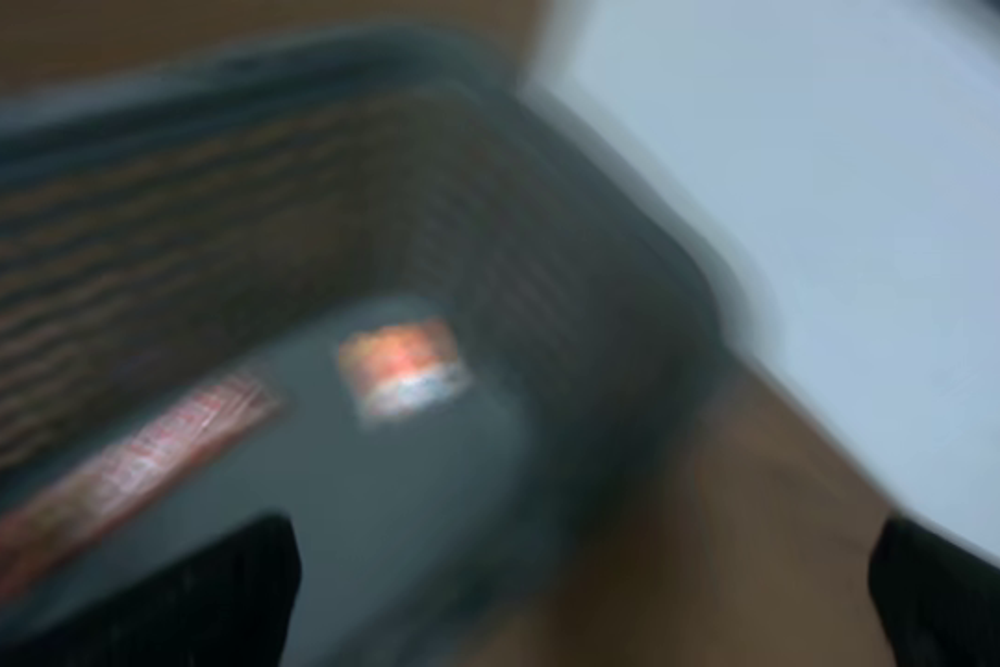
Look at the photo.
Tell me whether the red-orange snack packet at pixel (39, 536) is left or right of the end effector. Return JSON.
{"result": "left"}
In the direction the gripper is pointing, how far off is the red-orange snack packet at pixel (39, 536) in inches? Return JSON.
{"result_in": 8.1}
